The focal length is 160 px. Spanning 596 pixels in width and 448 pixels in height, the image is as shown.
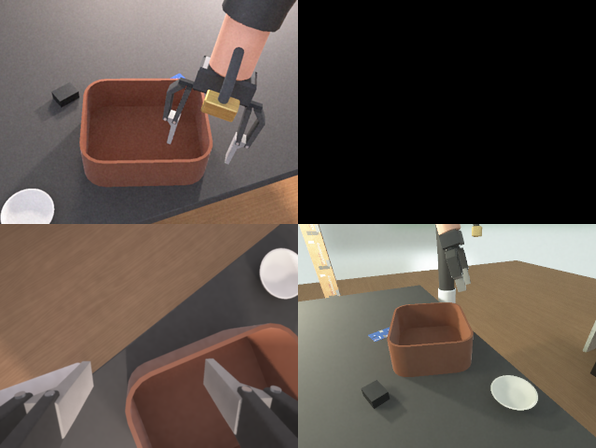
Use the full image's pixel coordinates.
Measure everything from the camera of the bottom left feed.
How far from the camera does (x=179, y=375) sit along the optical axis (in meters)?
0.278

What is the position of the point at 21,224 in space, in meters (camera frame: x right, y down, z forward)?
(-0.834, -0.725, 1.047)

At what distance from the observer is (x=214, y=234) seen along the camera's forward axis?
46.41 inches

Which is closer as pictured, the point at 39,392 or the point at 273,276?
the point at 273,276

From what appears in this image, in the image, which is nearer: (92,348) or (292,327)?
(292,327)

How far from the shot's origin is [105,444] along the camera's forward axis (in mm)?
264

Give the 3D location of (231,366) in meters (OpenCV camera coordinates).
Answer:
(0.147, 0.055, 0.288)

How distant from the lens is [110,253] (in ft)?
3.600

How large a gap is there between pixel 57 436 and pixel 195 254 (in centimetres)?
130.9

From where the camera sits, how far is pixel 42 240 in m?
1.057

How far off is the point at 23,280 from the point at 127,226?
2.539ft

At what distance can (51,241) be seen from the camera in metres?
1.062

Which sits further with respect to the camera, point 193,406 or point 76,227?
point 76,227

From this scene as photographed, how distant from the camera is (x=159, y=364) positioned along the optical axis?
21.3 centimetres

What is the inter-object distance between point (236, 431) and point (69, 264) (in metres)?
1.253

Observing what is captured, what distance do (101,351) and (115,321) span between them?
0.714 ft

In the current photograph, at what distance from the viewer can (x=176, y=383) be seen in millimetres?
277

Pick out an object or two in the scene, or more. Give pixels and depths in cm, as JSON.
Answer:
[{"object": "bin", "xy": [184, 393], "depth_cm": 27.7}, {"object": "bowl", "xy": [280, 273], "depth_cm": 30.4}]
